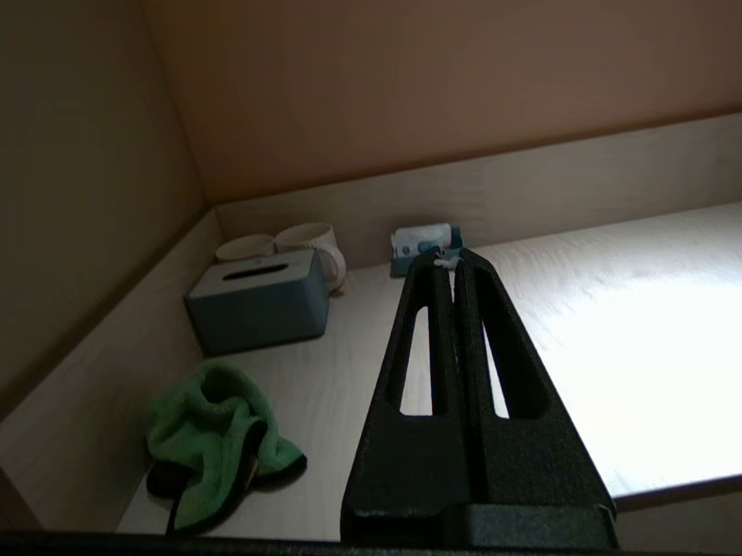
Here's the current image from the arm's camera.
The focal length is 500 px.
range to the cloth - 45.4 cm
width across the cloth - 13.7 cm
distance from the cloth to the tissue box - 20.7 cm
